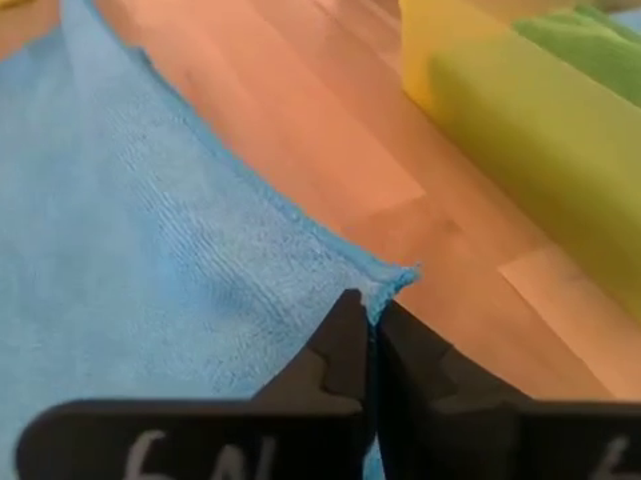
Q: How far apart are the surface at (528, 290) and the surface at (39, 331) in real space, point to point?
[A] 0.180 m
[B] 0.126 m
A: [A] 0.180 m
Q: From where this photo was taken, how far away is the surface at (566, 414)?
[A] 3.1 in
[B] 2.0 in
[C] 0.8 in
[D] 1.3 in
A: [D] 1.3 in
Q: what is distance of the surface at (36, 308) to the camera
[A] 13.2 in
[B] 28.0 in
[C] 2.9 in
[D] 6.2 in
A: [D] 6.2 in
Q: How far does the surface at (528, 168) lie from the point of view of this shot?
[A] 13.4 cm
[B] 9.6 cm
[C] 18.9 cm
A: [C] 18.9 cm
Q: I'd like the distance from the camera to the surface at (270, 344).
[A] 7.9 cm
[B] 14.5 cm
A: [B] 14.5 cm
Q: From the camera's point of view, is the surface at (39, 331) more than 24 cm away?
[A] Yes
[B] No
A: [B] No
